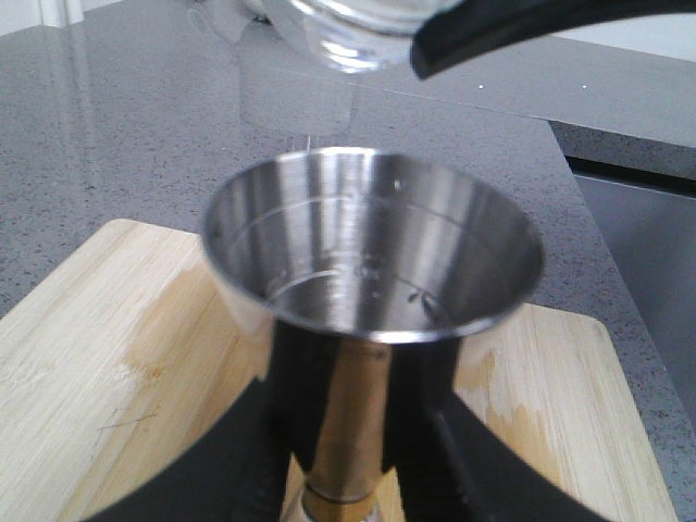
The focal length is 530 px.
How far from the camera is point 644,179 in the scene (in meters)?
0.67

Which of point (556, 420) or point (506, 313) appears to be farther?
point (556, 420)

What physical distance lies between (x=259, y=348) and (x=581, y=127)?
0.67 meters

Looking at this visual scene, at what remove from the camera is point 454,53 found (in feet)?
0.29

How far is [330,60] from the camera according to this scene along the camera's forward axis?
0.12m

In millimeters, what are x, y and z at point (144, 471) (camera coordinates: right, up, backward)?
(-68, -78, -181)

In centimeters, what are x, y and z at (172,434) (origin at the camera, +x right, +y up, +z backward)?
(-6.3, -7.0, -19.5)

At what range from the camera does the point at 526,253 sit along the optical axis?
0.08 metres

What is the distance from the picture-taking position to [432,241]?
0.10 m

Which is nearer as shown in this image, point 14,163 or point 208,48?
point 14,163

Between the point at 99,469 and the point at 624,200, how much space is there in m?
0.67

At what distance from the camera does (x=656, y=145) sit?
645mm

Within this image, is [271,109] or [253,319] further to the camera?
[271,109]

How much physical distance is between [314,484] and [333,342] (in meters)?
0.05

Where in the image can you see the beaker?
(343, 27)

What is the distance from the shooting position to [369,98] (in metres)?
0.62

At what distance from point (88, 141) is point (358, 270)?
38.8 centimetres

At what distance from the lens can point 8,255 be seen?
292 millimetres
